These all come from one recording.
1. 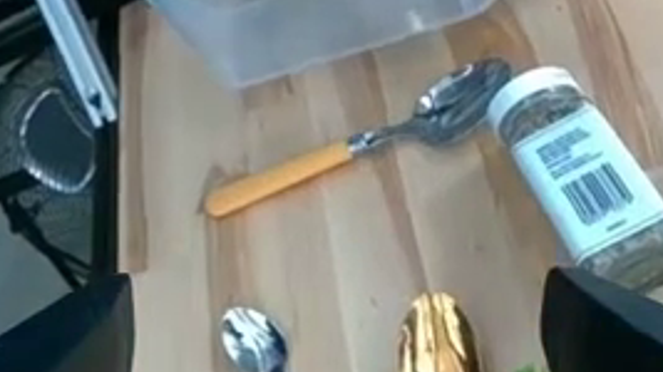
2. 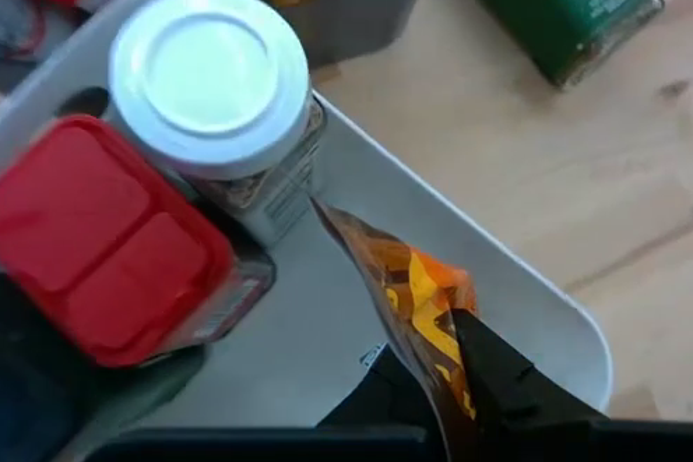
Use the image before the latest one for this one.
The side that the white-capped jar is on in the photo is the right.
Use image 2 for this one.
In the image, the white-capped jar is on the left.
